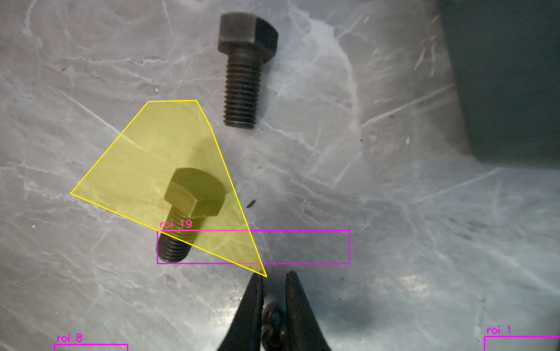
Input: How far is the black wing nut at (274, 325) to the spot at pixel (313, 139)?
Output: 8.5 cm.
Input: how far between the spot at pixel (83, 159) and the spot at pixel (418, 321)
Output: 19.2 cm.
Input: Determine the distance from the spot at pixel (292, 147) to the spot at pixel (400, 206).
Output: 5.5 cm.
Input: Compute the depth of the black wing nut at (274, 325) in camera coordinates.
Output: 9.4 cm.
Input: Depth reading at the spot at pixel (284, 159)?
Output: 9.6 cm.
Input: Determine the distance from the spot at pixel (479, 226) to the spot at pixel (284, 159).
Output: 8.9 cm.
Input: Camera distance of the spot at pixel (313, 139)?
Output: 9.4 cm.
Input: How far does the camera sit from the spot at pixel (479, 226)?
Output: 8.4 cm.
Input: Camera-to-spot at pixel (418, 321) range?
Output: 8.9 cm.
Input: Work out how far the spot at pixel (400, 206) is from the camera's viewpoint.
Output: 8.9 cm.
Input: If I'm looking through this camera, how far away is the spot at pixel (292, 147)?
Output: 9.5 cm.
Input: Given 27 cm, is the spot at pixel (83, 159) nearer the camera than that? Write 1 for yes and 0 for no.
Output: 1
